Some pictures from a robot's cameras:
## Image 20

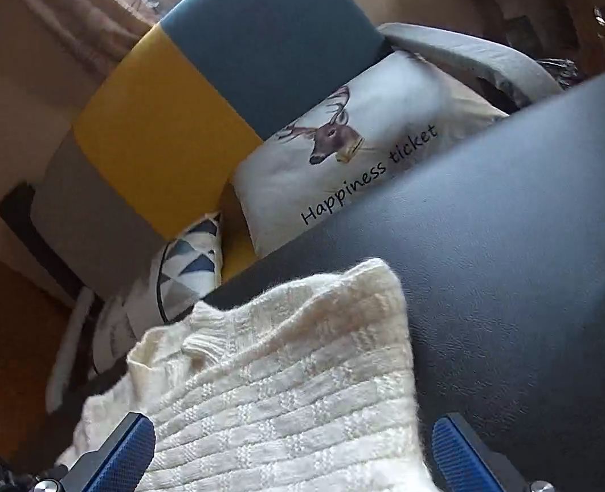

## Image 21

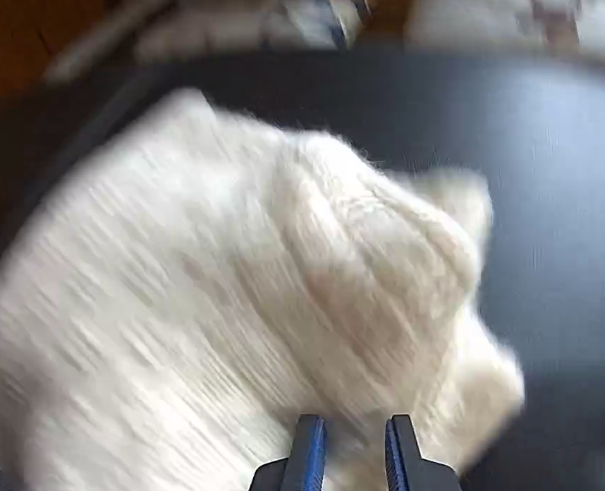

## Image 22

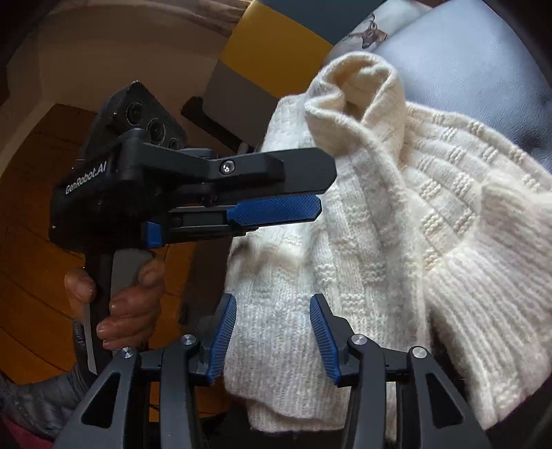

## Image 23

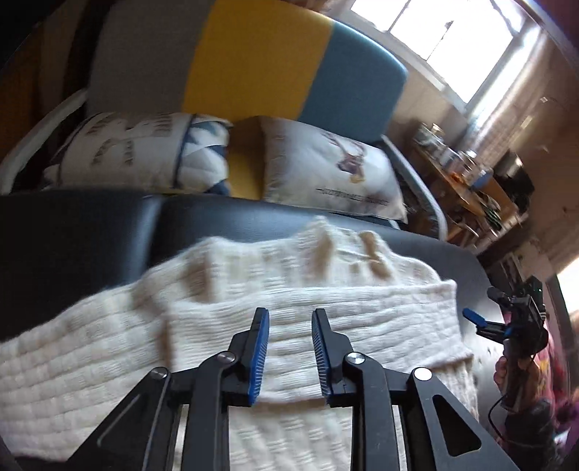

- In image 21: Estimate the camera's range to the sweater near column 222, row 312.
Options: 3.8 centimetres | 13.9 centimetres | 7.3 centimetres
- 13.9 centimetres
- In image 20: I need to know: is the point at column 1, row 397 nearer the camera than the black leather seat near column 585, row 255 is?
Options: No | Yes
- No
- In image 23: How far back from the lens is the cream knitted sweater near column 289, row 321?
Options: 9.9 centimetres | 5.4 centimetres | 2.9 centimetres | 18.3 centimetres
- 18.3 centimetres
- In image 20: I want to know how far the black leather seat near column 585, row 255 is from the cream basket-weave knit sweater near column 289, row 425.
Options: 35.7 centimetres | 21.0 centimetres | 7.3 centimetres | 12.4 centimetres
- 21.0 centimetres
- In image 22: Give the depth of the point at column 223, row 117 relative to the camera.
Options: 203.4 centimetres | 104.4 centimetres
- 104.4 centimetres
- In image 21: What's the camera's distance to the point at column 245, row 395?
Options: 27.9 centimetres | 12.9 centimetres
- 12.9 centimetres
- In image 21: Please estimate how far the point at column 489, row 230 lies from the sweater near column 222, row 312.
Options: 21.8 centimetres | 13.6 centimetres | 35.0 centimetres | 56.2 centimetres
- 13.6 centimetres
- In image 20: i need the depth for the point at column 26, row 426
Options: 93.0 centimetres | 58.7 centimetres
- 93.0 centimetres
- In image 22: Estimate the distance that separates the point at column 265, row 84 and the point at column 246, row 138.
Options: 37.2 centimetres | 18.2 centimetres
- 37.2 centimetres
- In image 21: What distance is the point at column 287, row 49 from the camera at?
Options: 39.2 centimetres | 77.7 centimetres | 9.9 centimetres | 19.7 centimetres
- 39.2 centimetres
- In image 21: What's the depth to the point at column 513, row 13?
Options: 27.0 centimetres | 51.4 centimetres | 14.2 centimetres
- 51.4 centimetres
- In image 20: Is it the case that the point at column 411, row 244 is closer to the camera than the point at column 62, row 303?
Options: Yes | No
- Yes
